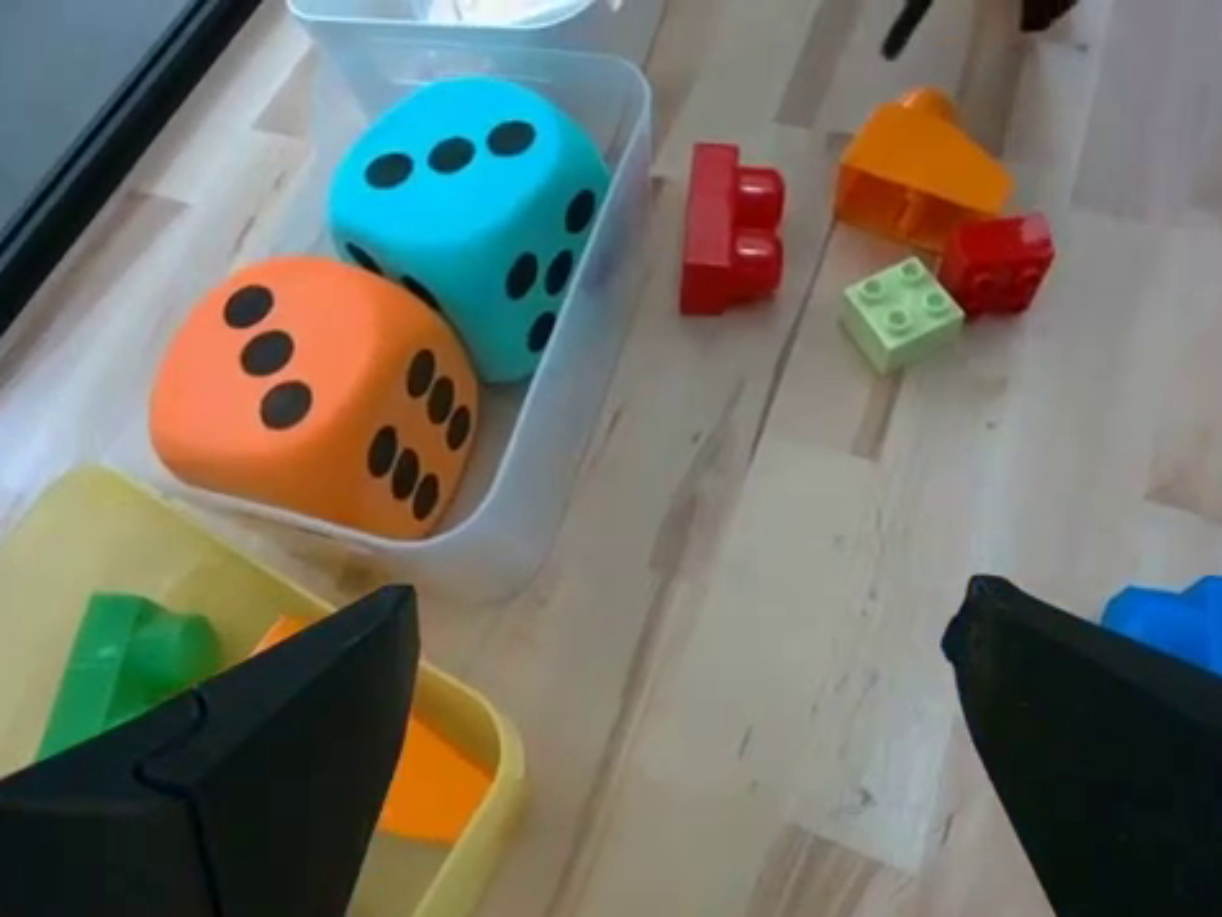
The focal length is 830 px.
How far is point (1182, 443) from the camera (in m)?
0.287
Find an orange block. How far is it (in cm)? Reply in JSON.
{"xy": [920, 178], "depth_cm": 31.6}
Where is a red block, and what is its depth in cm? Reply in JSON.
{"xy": [738, 193], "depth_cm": 33.1}
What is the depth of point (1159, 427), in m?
0.291
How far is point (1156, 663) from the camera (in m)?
0.080
